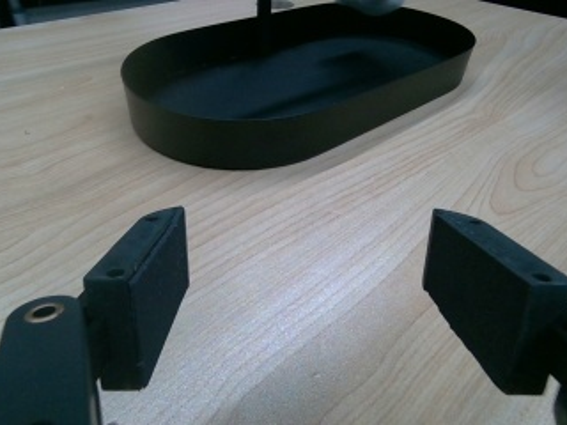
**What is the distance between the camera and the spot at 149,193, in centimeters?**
Estimated at 19.9cm.

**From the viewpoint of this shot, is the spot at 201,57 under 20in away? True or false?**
True.

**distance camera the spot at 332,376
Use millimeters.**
That's 131mm.

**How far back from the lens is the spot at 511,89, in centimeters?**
I'd estimate 31.5cm.

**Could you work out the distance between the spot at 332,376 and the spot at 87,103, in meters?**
Best guess: 0.250m.

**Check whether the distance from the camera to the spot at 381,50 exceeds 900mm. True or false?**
False.

